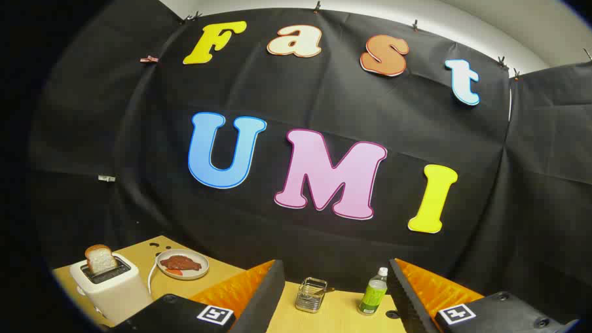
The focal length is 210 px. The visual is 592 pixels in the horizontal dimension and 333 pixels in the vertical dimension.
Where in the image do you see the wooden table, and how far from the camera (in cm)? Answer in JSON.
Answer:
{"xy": [334, 331], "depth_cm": 40.2}

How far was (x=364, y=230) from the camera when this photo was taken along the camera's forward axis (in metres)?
0.682

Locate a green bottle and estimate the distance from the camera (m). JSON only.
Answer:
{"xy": [373, 292], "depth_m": 0.469}

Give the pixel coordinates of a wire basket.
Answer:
[310, 295]

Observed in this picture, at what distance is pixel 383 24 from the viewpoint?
2.188 ft

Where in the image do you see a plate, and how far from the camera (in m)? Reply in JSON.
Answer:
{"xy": [182, 263], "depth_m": 0.626}

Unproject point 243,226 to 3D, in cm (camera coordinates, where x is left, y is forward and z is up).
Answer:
(20.4, 76.9, -25.1)

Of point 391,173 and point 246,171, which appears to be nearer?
point 391,173

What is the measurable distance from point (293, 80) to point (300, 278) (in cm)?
85.6

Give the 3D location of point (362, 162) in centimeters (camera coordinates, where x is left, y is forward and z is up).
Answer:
(-21.7, 68.3, 1.6)

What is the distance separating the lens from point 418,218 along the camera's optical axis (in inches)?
25.38

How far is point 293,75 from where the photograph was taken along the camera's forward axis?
2.400 ft

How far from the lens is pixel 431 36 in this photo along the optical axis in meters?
0.627

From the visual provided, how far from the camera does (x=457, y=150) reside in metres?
0.618

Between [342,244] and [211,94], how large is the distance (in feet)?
2.735

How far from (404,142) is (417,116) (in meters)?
0.127

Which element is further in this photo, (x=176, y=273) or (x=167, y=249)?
(x=167, y=249)

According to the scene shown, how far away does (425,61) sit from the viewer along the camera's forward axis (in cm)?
63.6

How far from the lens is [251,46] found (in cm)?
76.9

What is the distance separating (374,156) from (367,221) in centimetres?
25.6

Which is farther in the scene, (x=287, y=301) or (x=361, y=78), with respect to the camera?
(x=361, y=78)
